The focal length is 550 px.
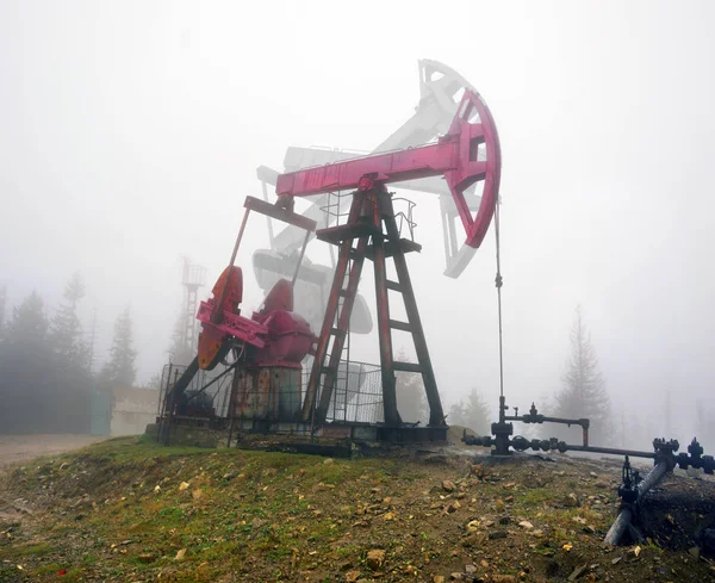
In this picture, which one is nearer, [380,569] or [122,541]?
[380,569]

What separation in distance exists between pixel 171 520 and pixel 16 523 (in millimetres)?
2785

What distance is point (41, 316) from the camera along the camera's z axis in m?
37.3

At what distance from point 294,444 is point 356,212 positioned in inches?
173

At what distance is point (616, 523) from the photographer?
4363 mm

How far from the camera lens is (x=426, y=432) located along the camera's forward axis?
9.90 metres

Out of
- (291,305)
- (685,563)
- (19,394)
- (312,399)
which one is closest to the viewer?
(685,563)

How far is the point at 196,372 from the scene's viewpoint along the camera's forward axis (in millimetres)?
12828

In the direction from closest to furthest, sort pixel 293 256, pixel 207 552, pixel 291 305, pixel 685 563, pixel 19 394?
pixel 685 563 → pixel 207 552 → pixel 291 305 → pixel 293 256 → pixel 19 394

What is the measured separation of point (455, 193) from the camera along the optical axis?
386 inches

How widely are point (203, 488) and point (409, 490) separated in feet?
9.67

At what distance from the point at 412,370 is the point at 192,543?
5224 mm

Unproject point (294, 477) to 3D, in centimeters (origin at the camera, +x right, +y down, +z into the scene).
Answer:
(-83, 247, 735)

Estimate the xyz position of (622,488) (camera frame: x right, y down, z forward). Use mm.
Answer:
(2163, 1604, 4512)

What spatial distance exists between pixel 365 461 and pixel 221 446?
3.89m

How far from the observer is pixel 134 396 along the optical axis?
31516 mm

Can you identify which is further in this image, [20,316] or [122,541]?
[20,316]

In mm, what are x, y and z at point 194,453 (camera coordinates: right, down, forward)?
(-2813, 2802, 9562)

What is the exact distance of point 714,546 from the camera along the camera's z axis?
165 inches

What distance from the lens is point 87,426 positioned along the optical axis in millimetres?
33438

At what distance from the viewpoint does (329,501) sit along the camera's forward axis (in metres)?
6.32

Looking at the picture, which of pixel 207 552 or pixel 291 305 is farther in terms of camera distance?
pixel 291 305

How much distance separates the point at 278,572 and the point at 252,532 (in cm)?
111
